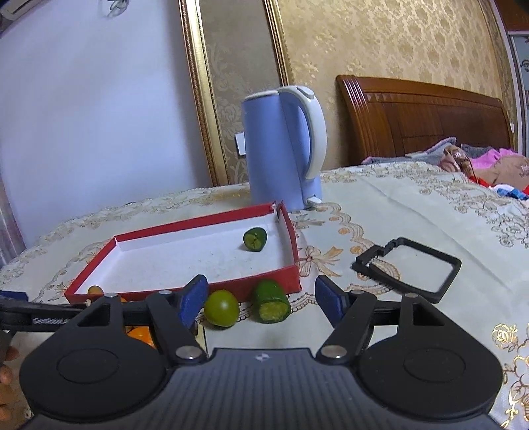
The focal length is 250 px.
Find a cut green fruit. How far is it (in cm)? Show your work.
Position in the image: (254, 237)
Edges: (255, 227), (255, 251)
Size in the image = 251 - 227 = 24 px
True size ≈ 3.4 cm
Distance from the camera = focal length * true size / size in the image = 250 * 3.4 / 24 = 35.4 cm
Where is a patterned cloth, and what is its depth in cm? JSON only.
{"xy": [419, 202], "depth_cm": 39.9}
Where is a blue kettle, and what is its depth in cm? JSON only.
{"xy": [285, 132], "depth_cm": 42.1}
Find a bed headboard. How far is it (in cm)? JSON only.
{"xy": [397, 117], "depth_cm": 99.6}
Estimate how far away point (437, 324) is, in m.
0.062
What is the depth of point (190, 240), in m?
0.411
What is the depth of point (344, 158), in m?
1.106
